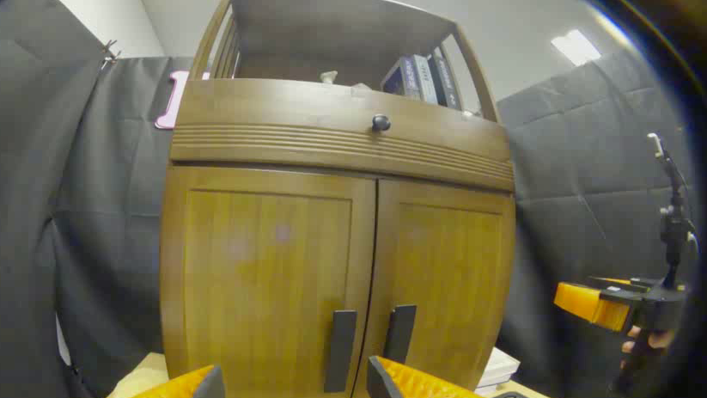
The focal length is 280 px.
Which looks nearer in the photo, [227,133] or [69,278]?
[227,133]

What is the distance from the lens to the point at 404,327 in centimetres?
36.8

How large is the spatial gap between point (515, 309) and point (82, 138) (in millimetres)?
1962

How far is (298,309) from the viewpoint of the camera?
346 millimetres

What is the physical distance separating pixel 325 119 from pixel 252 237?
0.227 m

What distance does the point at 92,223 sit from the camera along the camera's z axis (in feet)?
1.966

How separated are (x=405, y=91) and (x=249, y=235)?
56.6cm

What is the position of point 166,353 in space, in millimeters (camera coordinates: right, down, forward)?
(-262, 256, 270)

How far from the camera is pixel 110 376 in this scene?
1.599ft

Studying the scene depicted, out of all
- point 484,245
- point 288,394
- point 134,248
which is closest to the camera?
point 288,394

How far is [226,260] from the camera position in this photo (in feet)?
1.077

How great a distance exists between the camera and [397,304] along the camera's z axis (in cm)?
38.9

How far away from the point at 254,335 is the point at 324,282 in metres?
0.134

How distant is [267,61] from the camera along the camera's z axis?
82.7 cm

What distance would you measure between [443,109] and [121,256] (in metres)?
1.009

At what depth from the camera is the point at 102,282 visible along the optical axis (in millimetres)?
579

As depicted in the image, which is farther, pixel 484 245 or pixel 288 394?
pixel 484 245

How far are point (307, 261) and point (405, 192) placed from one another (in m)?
0.188

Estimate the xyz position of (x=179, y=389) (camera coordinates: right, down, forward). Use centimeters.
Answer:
(-7.7, 10.4, 8.1)

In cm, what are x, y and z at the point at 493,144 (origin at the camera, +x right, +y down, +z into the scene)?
(28.4, -12.7, 49.0)

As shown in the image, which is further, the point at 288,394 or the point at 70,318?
the point at 70,318

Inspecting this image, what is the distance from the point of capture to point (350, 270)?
37.6 centimetres

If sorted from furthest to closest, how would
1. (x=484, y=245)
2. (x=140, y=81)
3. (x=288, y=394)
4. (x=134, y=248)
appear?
(x=140, y=81) → (x=134, y=248) → (x=484, y=245) → (x=288, y=394)
